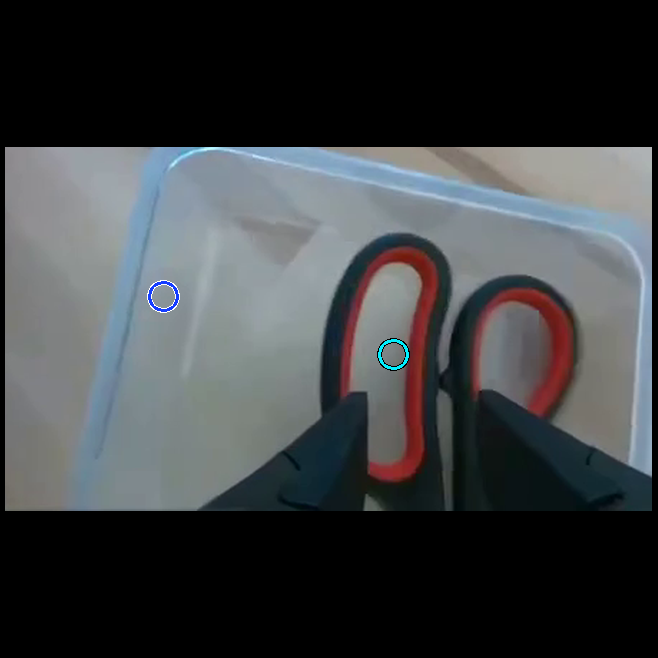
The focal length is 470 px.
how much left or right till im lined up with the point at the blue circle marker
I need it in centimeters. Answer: 10 to the left
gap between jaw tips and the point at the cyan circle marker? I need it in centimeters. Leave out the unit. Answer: 5
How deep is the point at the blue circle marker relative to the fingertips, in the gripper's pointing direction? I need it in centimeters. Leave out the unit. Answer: 9
